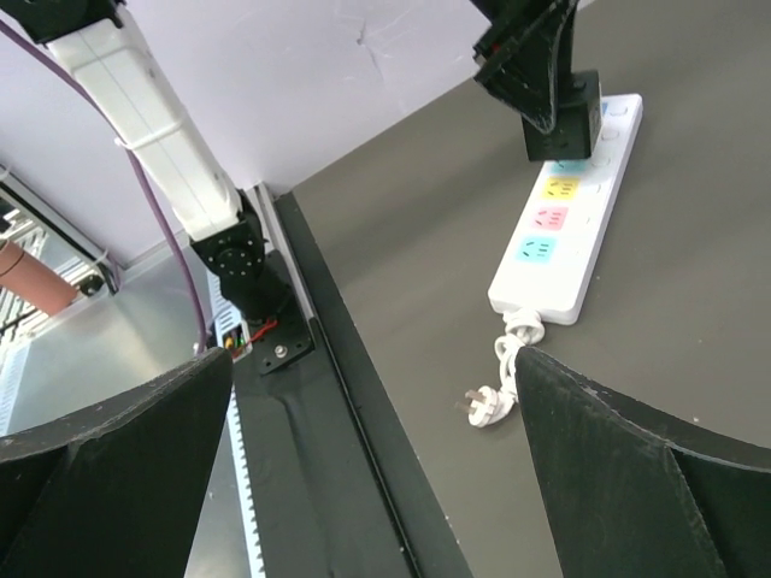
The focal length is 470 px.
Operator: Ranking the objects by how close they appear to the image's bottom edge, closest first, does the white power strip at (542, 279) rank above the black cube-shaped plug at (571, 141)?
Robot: Yes
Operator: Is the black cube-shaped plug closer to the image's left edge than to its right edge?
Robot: No
